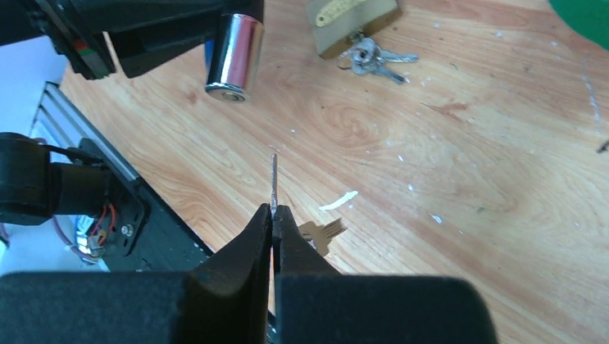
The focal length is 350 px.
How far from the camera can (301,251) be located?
0.095 metres

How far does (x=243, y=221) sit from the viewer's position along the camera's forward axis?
318 millimetres

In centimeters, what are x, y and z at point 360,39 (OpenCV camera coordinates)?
(4.1, -9.8, 26.2)

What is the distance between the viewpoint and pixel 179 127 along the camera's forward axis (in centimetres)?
38.2

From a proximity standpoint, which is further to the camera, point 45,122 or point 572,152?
point 45,122

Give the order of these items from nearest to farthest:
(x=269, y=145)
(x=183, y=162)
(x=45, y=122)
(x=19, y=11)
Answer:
(x=19, y=11) → (x=269, y=145) → (x=183, y=162) → (x=45, y=122)

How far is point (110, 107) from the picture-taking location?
47.3 cm

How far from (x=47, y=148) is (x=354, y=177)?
0.344 meters

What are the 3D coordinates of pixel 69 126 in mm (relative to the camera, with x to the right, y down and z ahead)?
(-372, -72, 537)

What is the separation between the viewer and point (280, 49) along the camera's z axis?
0.314 metres

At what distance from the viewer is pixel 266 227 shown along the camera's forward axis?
11.6 centimetres

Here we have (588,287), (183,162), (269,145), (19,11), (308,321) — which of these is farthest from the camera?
(183,162)

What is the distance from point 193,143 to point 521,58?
293 millimetres

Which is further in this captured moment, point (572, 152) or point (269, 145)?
point (269, 145)

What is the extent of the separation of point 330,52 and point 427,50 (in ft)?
0.234

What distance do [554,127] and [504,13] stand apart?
77mm

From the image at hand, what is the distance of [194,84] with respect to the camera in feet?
1.232

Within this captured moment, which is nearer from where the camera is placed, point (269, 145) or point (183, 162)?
point (269, 145)

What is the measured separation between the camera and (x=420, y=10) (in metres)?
0.247

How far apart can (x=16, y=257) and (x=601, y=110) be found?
0.800 metres

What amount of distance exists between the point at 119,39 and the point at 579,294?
27.2 cm

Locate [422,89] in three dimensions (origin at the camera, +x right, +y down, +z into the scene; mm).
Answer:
(80, -56, 241)

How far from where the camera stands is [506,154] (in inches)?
8.26
